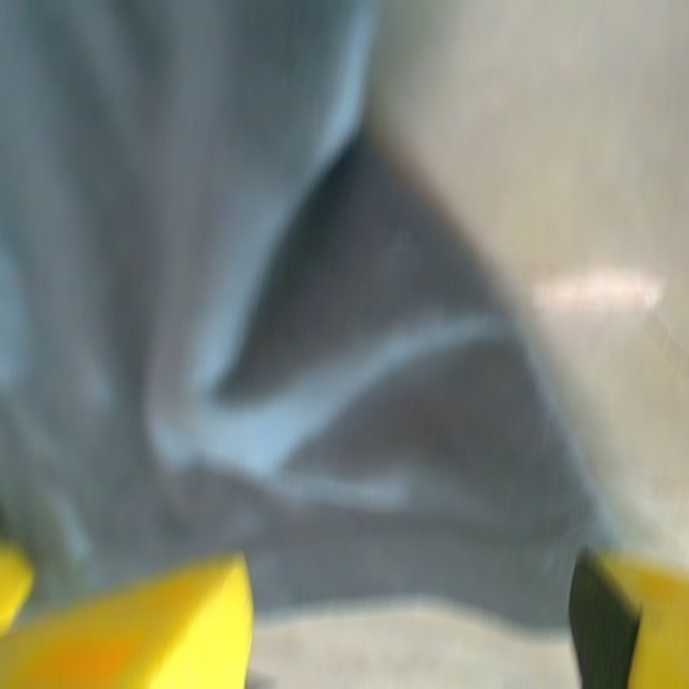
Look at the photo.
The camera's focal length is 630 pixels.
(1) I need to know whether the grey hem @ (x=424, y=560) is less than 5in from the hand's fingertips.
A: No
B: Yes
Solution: B
